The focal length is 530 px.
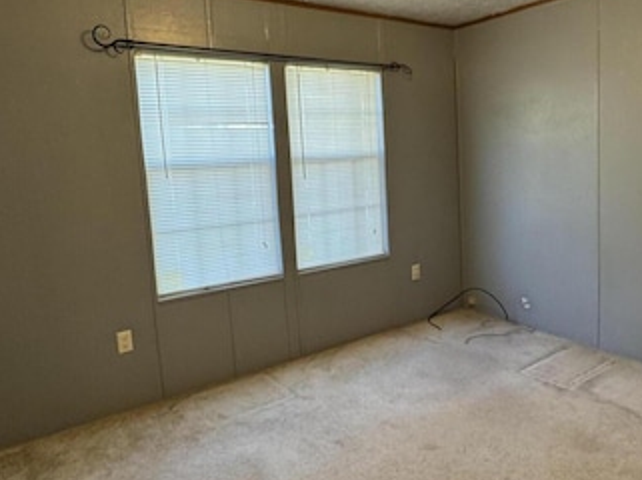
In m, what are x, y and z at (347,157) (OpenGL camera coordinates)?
(0.20, 0.57, -3.54)

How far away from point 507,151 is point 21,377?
3.11 meters

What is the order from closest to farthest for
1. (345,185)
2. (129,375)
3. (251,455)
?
(251,455) < (129,375) < (345,185)

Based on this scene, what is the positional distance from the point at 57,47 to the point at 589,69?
2.87 metres

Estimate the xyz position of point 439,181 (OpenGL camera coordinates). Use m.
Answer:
(0.93, 0.46, -3.93)

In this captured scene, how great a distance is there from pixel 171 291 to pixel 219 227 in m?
0.43

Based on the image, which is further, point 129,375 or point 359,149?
point 359,149

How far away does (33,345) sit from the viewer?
277cm

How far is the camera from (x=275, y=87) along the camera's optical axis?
125 inches

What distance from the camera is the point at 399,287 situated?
386 centimetres

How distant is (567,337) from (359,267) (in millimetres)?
1477

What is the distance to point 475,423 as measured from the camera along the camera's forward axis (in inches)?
98.4

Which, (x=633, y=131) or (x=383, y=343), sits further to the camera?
(x=383, y=343)

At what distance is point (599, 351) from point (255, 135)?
8.25 ft

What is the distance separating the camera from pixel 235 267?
10.7 ft

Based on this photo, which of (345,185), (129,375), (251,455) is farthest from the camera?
(345,185)

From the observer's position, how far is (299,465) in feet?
7.72

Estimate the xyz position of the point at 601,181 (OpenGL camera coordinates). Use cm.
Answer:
(172, 36, -299)

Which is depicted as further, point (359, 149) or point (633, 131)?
point (359, 149)

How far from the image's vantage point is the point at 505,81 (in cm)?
349

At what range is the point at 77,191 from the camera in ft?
9.11

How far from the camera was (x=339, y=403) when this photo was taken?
2.84 metres

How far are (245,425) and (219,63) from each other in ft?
6.36
